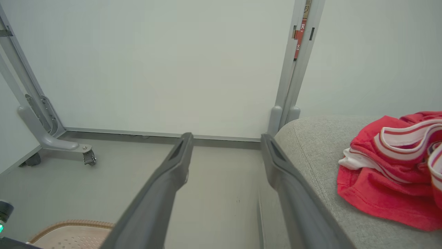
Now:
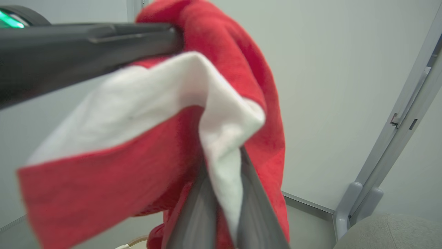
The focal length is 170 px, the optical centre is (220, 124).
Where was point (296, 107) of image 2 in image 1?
[203, 41]
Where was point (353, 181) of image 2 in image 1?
[273, 105]
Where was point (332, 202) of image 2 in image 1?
[258, 131]
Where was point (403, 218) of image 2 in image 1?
[307, 118]
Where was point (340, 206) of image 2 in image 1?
[268, 133]
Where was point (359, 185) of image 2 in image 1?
[279, 108]
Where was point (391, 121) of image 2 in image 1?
[293, 35]
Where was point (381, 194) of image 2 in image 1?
[298, 111]
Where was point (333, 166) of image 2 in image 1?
[254, 97]
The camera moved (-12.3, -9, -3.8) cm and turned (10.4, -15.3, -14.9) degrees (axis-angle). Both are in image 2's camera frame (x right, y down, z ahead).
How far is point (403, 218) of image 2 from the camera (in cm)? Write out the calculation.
Match in image 1: (307, 118)
Lens distortion: too large to triangulate
Depth by eye ≈ 33.5 cm
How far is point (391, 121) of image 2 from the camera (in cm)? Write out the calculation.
Match in image 1: (293, 35)
Lens distortion: too large to triangulate
Depth by eye ≈ 49.8 cm
